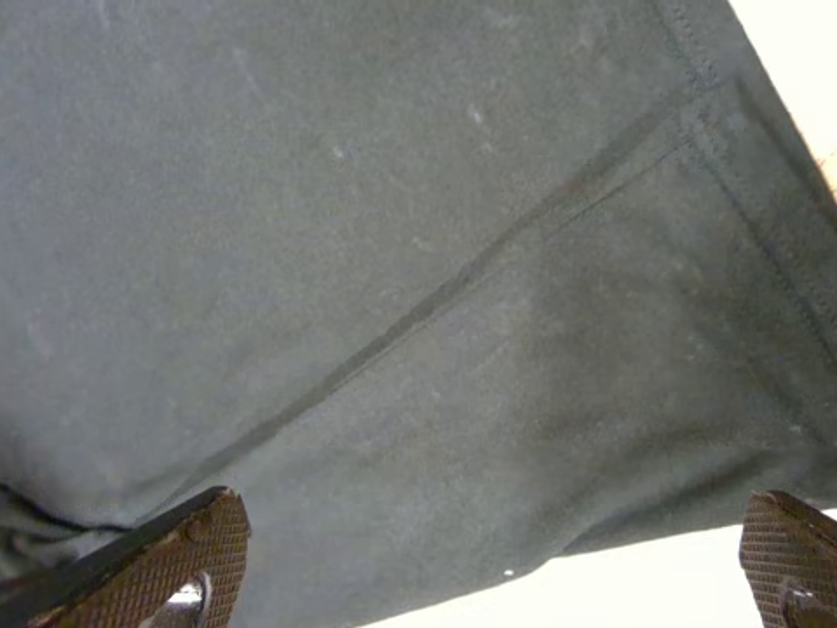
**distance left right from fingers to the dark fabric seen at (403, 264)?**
Left 1.4 inches

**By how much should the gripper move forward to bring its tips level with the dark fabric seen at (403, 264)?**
Approx. 5.4 inches

